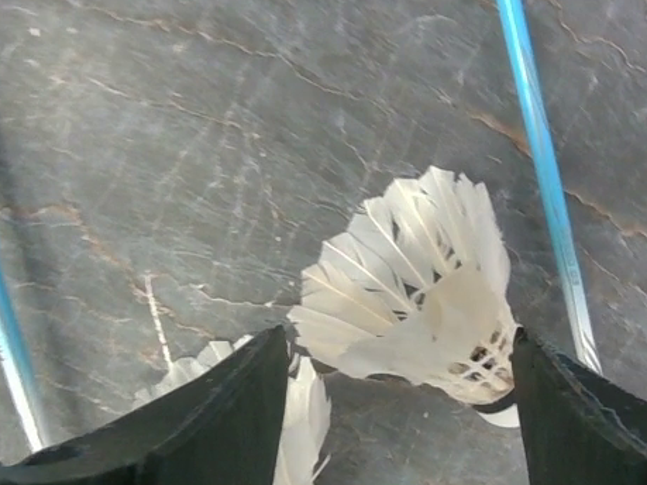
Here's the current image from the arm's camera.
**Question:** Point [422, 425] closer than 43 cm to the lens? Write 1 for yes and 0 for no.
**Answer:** 1

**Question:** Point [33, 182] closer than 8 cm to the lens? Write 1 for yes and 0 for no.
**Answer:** 0

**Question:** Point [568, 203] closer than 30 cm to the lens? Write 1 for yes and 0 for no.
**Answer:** 1

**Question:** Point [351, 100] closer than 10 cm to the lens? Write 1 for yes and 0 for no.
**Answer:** 0

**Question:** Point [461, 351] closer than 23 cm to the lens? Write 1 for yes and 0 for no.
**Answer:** 1

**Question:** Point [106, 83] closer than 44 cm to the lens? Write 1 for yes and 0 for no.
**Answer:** 1

